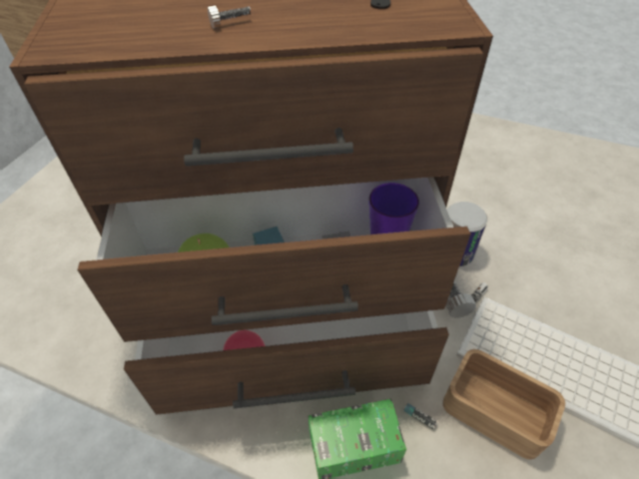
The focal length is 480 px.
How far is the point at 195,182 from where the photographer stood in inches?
21.09

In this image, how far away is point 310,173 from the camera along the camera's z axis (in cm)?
54.5

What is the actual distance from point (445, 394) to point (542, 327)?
221 millimetres

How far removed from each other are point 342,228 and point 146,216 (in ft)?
0.938

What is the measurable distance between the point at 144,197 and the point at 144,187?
1.6cm

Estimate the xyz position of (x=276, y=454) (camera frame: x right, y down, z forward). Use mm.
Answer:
(-63, 313, 692)

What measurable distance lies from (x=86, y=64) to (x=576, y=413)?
0.787 m

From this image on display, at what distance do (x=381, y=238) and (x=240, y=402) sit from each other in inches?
12.26

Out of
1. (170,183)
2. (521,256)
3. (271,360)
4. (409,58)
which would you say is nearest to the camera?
(409,58)

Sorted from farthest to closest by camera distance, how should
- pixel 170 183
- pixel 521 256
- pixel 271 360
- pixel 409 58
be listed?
pixel 521 256
pixel 271 360
pixel 170 183
pixel 409 58

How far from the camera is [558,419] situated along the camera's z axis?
66.2cm

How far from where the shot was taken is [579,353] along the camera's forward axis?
774 mm

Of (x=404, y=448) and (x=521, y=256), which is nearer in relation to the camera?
(x=404, y=448)

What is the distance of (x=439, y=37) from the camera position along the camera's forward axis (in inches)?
17.95

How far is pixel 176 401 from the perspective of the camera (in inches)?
27.33

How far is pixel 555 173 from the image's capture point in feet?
3.565

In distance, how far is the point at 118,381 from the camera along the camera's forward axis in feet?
2.517

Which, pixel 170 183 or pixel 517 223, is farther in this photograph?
pixel 517 223

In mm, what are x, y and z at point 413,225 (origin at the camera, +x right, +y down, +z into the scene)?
(143, -22, 722)

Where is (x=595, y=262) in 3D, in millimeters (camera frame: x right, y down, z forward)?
(532, 45, 917)

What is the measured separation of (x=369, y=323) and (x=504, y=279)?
279 mm

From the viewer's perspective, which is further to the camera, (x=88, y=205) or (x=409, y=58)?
(x=88, y=205)

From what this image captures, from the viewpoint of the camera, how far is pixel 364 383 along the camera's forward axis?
0.721 metres
